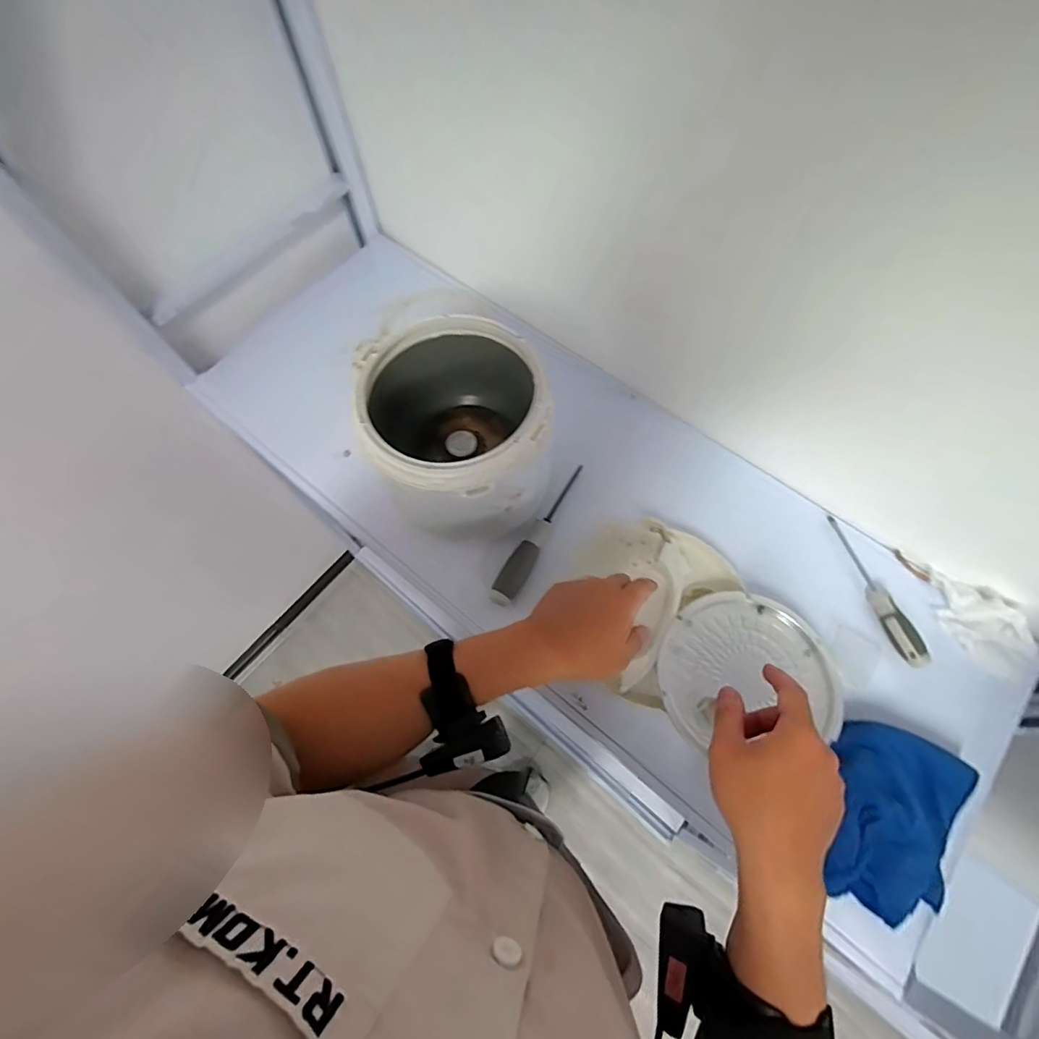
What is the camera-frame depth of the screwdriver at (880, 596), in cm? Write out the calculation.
Opposite edges: (826, 516), (924, 665)
Real size parallel to the image plane ≈ 20.8 cm
Size in pixels = √((924 − 826)² + (665 − 516)²) = 178 px
Focal length ≈ 510 px
Depth = focal length × real size / size in pixels = 510 × 20.8 / 178 = 59.6 cm
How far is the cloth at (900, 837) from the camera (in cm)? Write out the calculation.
Opposite edges: (895, 726), (895, 928)
Real size parallel to the image plane ≈ 19.2 cm
Size in pixels = 928 − 726 = 202 px
Depth = focal length × real size / size in pixels = 510 × 19.2 / 202 = 48.5 cm
